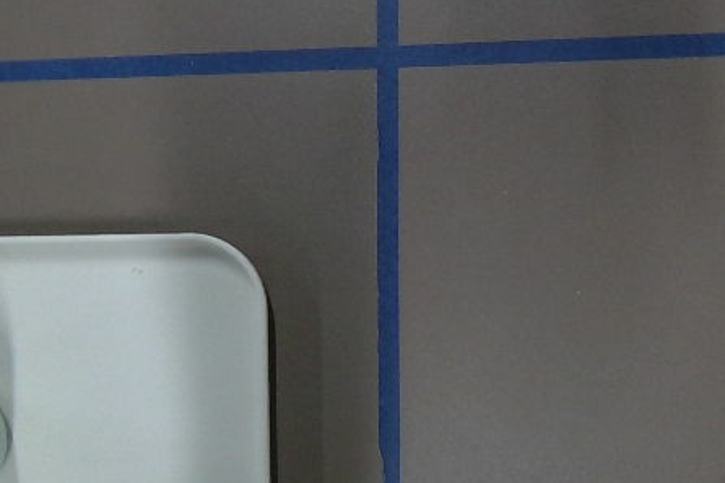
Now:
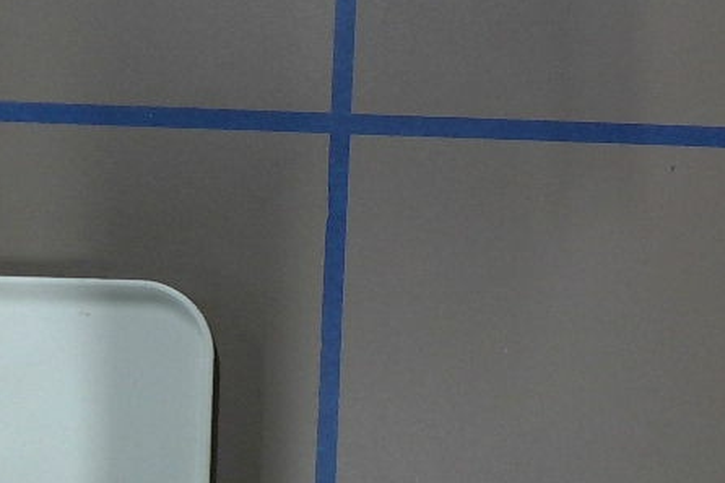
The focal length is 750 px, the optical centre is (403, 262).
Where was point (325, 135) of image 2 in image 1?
[373, 71]
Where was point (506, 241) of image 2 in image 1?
[573, 173]
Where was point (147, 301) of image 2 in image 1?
[197, 255]
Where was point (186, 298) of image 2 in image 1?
[234, 249]
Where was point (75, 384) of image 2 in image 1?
[132, 343]
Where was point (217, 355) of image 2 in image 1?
[271, 308]
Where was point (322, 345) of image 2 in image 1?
[379, 294]
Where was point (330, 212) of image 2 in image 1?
[381, 152]
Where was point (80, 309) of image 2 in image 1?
[132, 266]
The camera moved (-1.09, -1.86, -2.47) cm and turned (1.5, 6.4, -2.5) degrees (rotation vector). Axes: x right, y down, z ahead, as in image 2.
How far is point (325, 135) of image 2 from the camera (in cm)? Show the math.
Match in image 1: (373, 71)
Lens distortion: small
Corrected for the turn = (373, 71) rotated by (-1.5, -6.4, 2.5) degrees = (297, 87)
Disparity in y = 87 - 135 = -48 px
Pixels from centre = 87 - 262 = -175 px
Depth = (focal length × move down - pixels from centre × move ahead) / disparity = (750 × (-1.86) - (-175) × (-2.47)) / (-48) = (-1395 - 432.25) / (-48) = -1827.25 / (-48) = 38.1 cm
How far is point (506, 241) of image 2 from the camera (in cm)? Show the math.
Match in image 1: (573, 173)
Lens distortion: small
Corrected for the turn = (573, 173) rotated by (-1.5, -6.4, 2.5) degrees = (490, 200)
Disparity in y = 200 - 241 = -41 px
Pixels from centre = 200 - 262 = -62 px
Depth = (focal length × move down - pixels from centre × move ahead) / disparity = (750 × (-1.86) - (-62) × (-2.47)) / (-41) = (-1395 - 153.14) / (-41) = -1548.14 / (-41) = 37.8 cm
